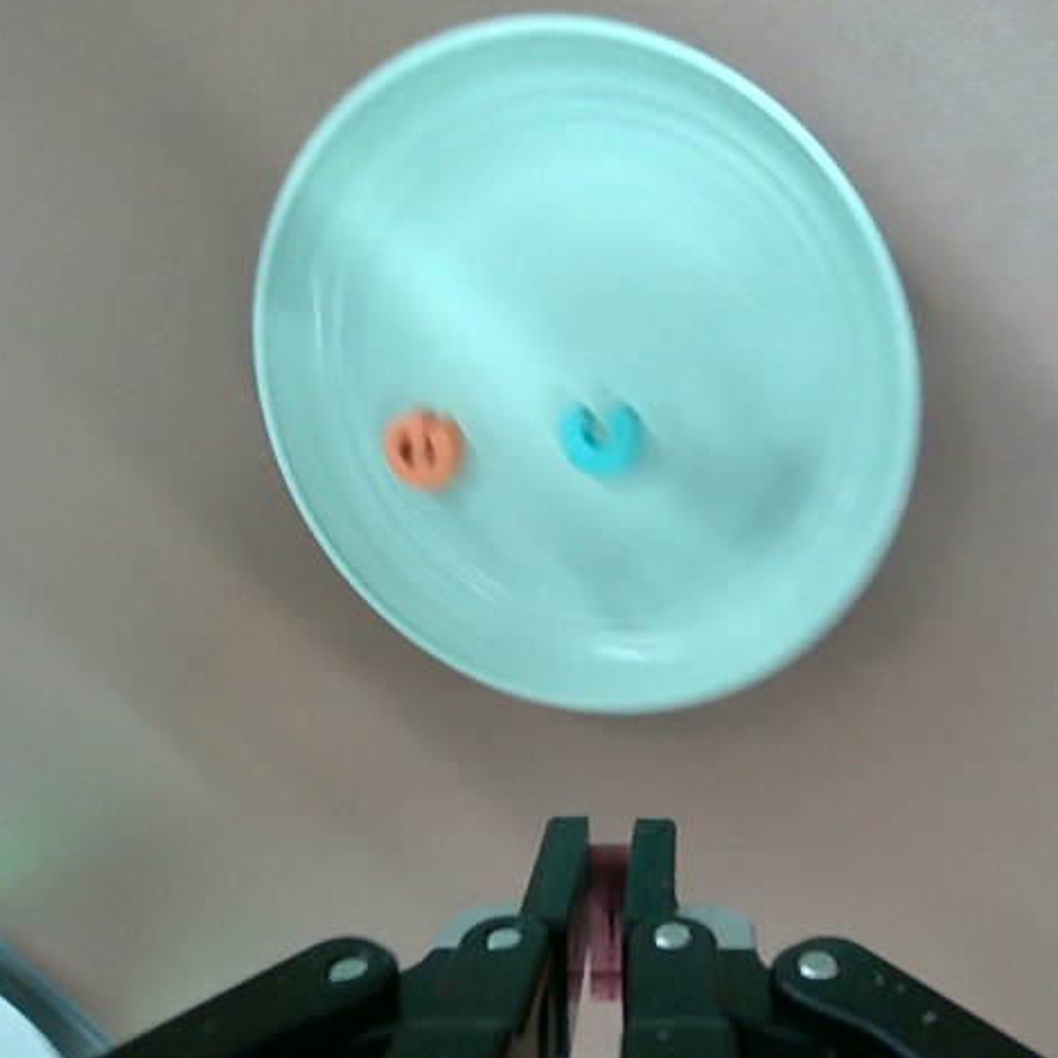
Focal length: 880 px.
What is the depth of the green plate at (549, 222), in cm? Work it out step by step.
Real size ≈ 19.5 cm
Edges: (334, 113), (838, 617)
Size in pixels = √((838 − 334)² + (617 − 113)²) = 713 px
Distance = focal length × real size / size in pixels = 880 × 19.5 / 713 = 24.1 cm
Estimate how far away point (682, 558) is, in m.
0.279
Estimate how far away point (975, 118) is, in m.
0.220
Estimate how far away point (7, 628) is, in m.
0.372
